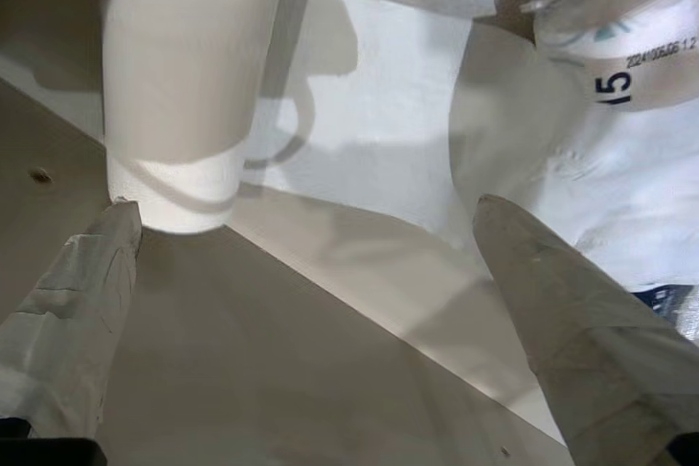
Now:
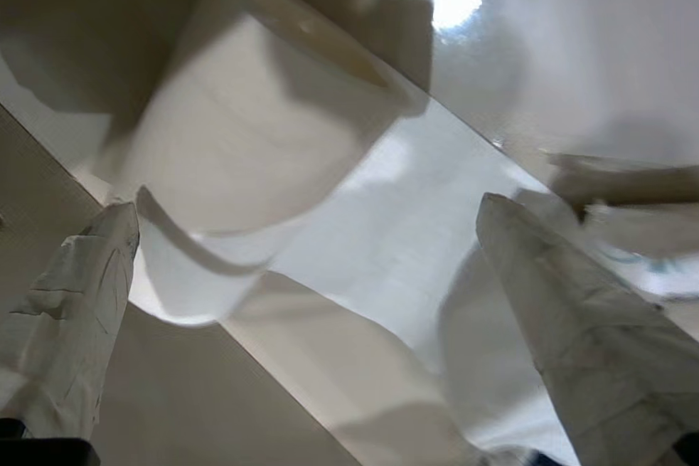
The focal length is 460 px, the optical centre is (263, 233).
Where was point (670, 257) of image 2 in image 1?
[614, 20]
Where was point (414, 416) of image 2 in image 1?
[481, 300]
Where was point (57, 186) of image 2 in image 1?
[90, 152]
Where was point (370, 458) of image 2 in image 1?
[458, 360]
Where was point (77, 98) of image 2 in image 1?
[83, 76]
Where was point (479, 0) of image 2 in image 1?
out of view
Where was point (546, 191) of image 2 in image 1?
[492, 13]
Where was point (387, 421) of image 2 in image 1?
[456, 312]
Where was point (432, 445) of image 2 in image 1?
[515, 330]
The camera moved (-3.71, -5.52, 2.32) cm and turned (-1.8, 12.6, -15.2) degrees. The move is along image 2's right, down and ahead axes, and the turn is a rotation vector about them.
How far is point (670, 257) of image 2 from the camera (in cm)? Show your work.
Match in image 1: (614, 20)
Lens distortion: too large to triangulate
Depth: about 14.6 cm
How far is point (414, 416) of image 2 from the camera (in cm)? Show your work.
Match in image 1: (481, 300)
Lens distortion: small
Corrected for the turn = (481, 300) rotated by (1.8, -12.6, 15.2) degrees = (347, 319)
Parallax in y = 319 - 416 = -97 px
Pixels from centre = 319 - 233 = 86 px
Depth = (focal length * move down - pixels from centre * move ahead) / parallax = (460 * (-5.52) - 86 * 2.32) / (-97) = (-2539.2 - 199.52) / (-97) = -2738.72 / (-97) = 28.2 cm
